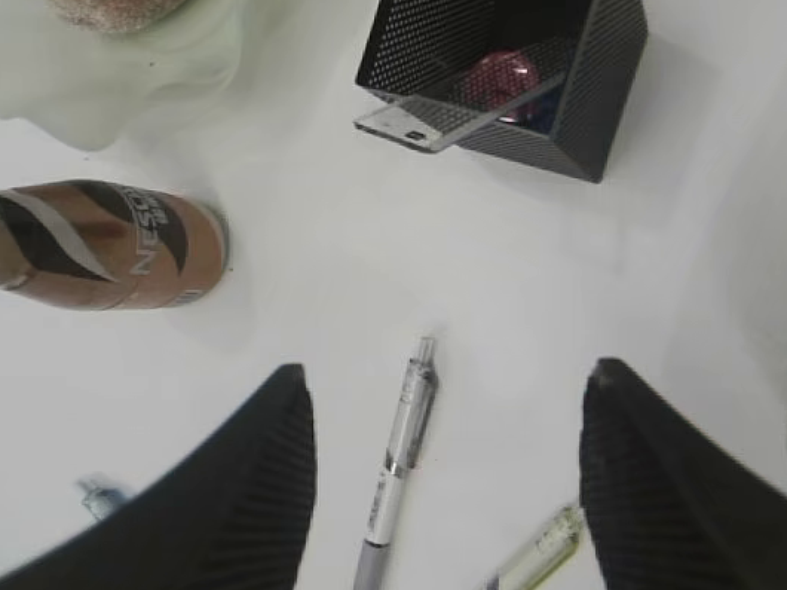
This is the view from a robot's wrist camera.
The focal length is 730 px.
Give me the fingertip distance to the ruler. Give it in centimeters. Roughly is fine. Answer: About 11 cm straight-line.
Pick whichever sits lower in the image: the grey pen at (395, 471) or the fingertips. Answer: The grey pen at (395, 471) is lower in the image.
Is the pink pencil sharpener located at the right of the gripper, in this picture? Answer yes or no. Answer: Yes
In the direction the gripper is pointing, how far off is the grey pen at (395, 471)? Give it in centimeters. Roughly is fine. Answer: It's 16 cm.
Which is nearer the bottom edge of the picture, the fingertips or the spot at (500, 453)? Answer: The spot at (500, 453) is closer to the bottom edge than the fingertips.
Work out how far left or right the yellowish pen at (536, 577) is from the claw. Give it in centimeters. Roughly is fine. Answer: My estimate is 4 cm to the right.
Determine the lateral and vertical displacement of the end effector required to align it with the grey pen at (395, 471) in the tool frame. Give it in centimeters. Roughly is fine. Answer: Shift 2 cm to the left and 17 cm down.
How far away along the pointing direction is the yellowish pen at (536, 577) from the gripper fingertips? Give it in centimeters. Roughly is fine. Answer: Around 12 cm forward.
